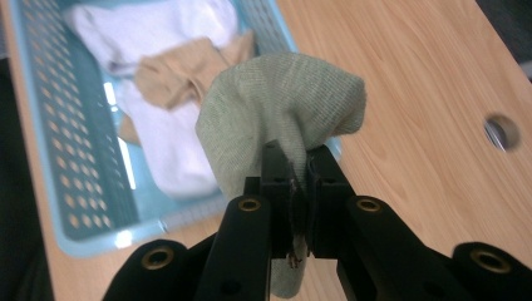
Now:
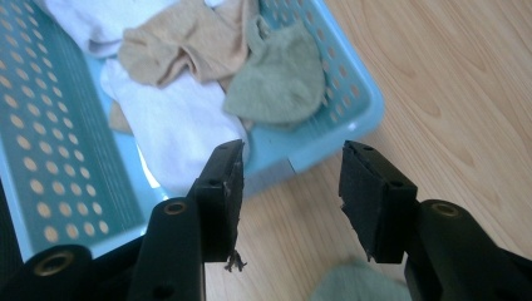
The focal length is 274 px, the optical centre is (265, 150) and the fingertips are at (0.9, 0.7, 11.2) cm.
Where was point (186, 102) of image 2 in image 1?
[189, 125]
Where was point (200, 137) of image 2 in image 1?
[197, 155]
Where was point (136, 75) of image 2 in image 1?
[148, 97]
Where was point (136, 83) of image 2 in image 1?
[148, 103]
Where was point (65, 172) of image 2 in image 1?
[82, 171]
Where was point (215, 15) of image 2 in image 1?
[219, 56]
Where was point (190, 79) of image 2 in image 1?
[194, 107]
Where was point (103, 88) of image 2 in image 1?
[117, 103]
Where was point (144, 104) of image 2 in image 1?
[154, 123]
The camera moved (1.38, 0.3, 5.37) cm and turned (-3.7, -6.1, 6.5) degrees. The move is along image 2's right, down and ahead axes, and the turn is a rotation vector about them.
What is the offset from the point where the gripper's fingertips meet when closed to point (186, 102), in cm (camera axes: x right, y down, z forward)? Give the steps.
Match in image 1: (189, 125)
Lens distortion: small
Without the rotation = (189, 125) rotated by (3.7, 6.1, -6.5) degrees = (216, 115)
Parallax in x = 216 − 186 = 30 px
Pixels from centre = 216 − 265 = -49 px
Depth = (focal length × move right − pixels from centre × move ahead) ÷ parallax = (274 × 1.38 − (-49) × 5.37) ÷ 30 = (378.12 − (-263.13)) ÷ 30 = 641.25 ÷ 30 = 21.4 cm
Right of the camera = (x − centre x) × depth ÷ focal length = (186 − 265) × 21.4 ÷ 274 = -6.2 cm
Down from the camera = (y − centre y) × depth ÷ focal length = (102 − 150) × 21.4 ÷ 274 = -3.7 cm
From the fingertips = (right, down, depth) − fingertips = (-6.2, -3.7, 21.4) − (0.9, 0.7, 11.2) = (-7.1, -4.4, 10.2) cm
If I closed now, would that point be between the fingertips? no
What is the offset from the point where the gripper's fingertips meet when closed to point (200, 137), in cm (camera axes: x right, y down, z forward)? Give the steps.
Match in image 1: (197, 155)
Lens distortion: small
Without the rotation = (197, 155) rotated by (3.7, 6.1, -6.5) degrees = (227, 143)
Parallax in x = 227 − 200 = 27 px
Pixels from centre = 227 − 265 = -38 px
Depth = (focal length × move right − pixels from centre × move ahead) ÷ parallax = (274 × 1.38 − (-38) × 5.37) ÷ 27 = (378.12 − (-204.06)) ÷ 27 = 582.18 ÷ 27 = 21.6 cm
Right of the camera = (x − centre x) × depth ÷ focal length = (200 − 265) × 21.6 ÷ 274 = -5.1 cm
Down from the camera = (y − centre y) × depth ÷ focal length = (137 − 150) × 21.6 ÷ 274 = -1.0 cm
From the fingertips = (right, down, depth) − fingertips = (-5.1, -1.0, 21.6) − (0.9, 0.7, 11.2) = (-6.0, -1.7, 10.4) cm
If I closed now, would that point be between the fingertips? no
